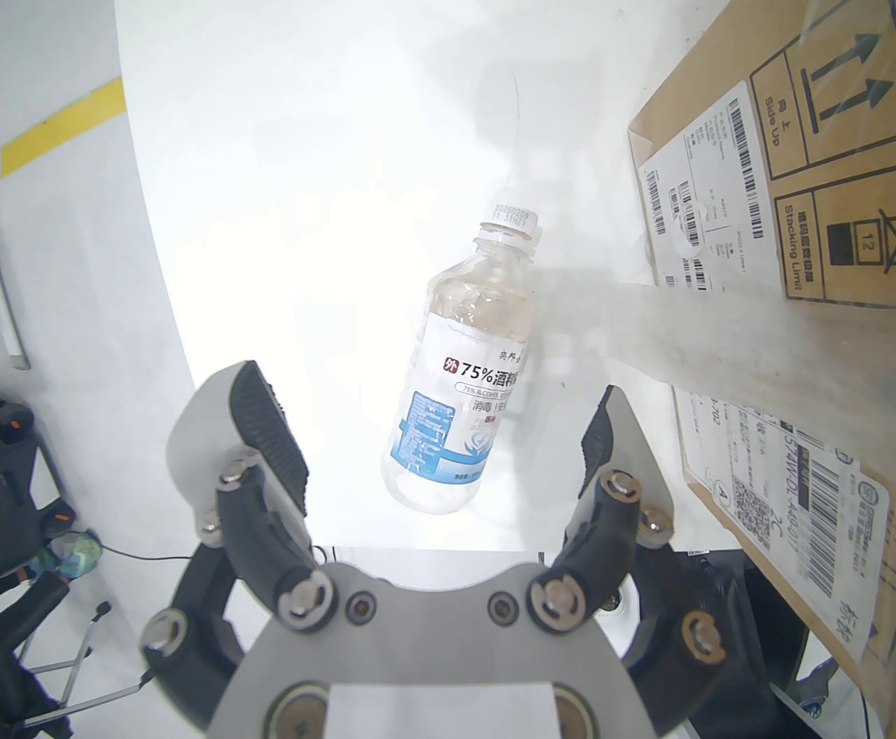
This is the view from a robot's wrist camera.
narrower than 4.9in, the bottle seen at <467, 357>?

yep

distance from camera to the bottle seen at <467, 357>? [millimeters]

170mm

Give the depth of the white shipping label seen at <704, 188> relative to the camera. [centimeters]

13.0cm

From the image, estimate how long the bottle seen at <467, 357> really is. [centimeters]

17.3cm

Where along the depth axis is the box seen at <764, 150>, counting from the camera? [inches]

3.7in

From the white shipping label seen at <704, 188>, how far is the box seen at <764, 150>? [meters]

0.038m

